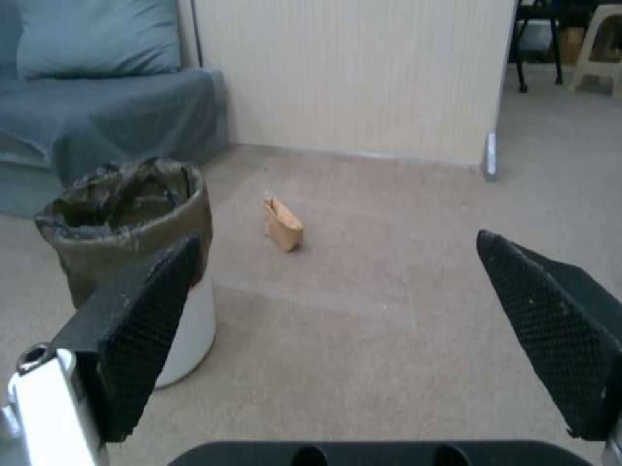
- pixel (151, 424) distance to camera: 556 millimetres
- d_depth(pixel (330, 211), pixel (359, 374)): 515 millimetres
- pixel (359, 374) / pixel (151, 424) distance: 388 millimetres
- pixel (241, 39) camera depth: 1546 millimetres
